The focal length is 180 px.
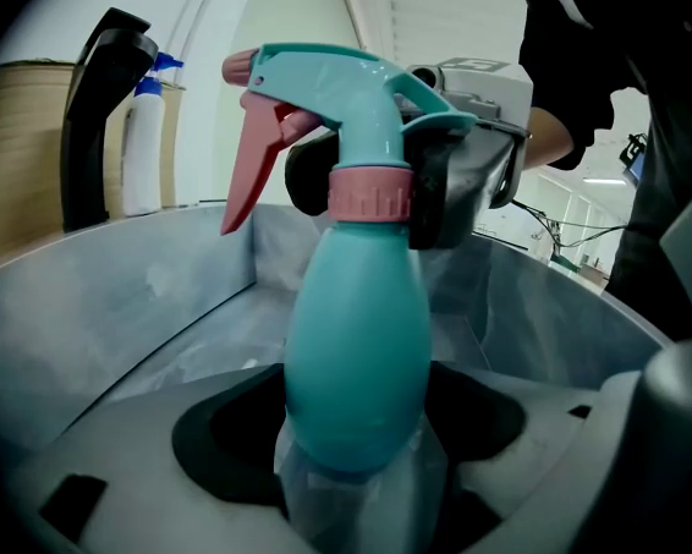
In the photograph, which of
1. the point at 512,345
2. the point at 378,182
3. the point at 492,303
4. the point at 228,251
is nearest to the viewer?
the point at 378,182

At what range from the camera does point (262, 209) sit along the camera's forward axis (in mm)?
251

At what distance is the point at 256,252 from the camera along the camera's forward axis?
28.0 centimetres

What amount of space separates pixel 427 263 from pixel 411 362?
196mm

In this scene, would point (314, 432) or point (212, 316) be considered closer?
point (314, 432)

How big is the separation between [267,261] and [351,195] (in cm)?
26.0

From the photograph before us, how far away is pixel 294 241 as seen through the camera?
0.853 feet

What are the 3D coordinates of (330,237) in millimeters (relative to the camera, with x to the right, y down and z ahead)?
(-5, -13, 62)

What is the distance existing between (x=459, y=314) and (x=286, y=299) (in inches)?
10.26

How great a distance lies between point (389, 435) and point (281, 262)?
0.853ft

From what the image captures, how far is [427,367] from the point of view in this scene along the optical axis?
0.067 metres

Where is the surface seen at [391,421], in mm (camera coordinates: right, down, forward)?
(18, 58, 62)

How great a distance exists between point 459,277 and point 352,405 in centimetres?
23.2

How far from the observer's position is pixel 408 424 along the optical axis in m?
0.067

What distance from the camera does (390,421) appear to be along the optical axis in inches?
2.41

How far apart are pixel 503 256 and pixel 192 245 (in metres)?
0.355

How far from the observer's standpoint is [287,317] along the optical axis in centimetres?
22.8

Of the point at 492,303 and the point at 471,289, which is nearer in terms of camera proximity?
the point at 492,303

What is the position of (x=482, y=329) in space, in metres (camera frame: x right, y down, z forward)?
(0.173, 0.068, 0.197)

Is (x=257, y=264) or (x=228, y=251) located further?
(x=257, y=264)

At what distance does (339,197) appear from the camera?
0.058m

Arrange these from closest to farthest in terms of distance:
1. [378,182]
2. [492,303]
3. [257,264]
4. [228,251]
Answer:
[378,182], [492,303], [228,251], [257,264]

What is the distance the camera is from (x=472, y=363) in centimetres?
16.7
